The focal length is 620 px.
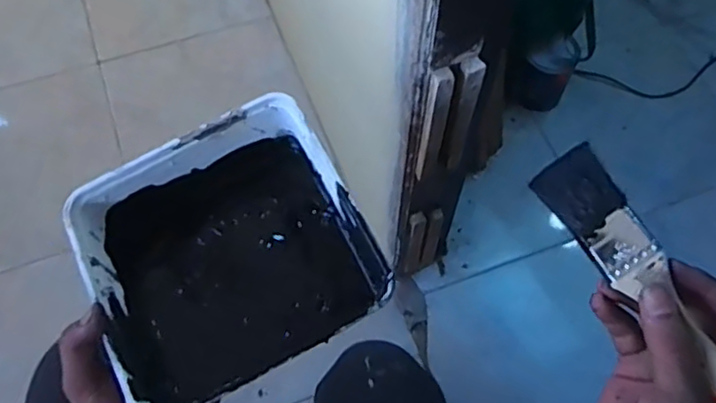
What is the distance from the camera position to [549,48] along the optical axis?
45.14 inches

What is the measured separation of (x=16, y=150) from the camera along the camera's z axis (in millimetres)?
1218

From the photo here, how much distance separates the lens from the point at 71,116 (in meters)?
1.244

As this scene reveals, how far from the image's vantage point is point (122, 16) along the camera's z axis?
4.464 feet

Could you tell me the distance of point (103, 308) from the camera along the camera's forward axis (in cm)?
45.4

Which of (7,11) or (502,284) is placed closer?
(502,284)

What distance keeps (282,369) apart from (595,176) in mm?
775

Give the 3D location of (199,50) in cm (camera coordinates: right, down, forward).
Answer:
(-32.7, -31.4, 132.4)

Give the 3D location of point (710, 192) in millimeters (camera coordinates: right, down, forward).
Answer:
(667, -17, 1143)

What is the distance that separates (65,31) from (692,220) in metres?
1.303

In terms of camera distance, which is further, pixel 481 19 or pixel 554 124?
pixel 554 124

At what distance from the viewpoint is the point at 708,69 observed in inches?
50.38

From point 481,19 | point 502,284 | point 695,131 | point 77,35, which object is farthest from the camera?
point 77,35

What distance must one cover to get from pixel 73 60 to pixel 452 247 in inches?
33.57

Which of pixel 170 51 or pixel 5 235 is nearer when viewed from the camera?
pixel 5 235

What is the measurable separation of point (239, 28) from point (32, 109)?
0.431 meters

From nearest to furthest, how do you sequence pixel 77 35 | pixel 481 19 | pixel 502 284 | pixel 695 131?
pixel 481 19, pixel 502 284, pixel 695 131, pixel 77 35

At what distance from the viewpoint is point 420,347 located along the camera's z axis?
1046 mm

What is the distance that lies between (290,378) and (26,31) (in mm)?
942

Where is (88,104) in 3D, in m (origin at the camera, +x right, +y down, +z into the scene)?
(-0.525, -0.191, 1.261)

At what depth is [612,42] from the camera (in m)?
1.364

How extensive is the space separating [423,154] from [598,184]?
36.8 centimetres

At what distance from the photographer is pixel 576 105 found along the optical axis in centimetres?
125.8
